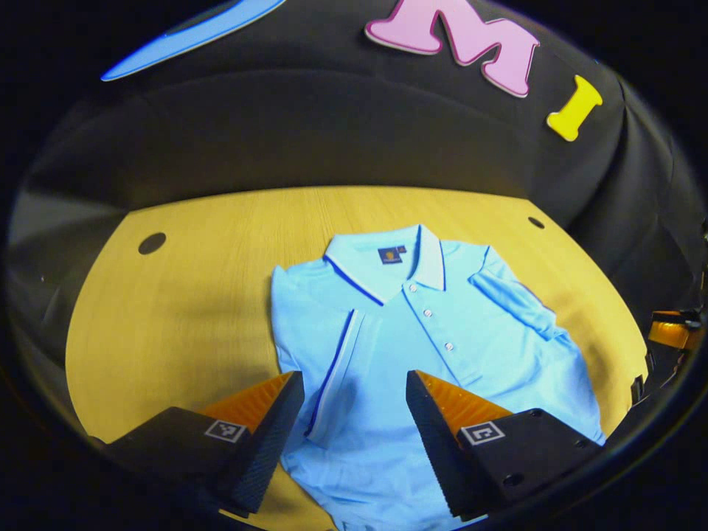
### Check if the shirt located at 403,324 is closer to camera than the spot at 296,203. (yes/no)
Yes

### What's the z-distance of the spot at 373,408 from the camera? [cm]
16.7 cm

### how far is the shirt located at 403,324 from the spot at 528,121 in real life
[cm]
53.8 cm

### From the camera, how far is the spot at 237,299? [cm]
24.0 cm

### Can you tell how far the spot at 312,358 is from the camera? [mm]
196 mm

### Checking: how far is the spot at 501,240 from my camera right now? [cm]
40.1 cm

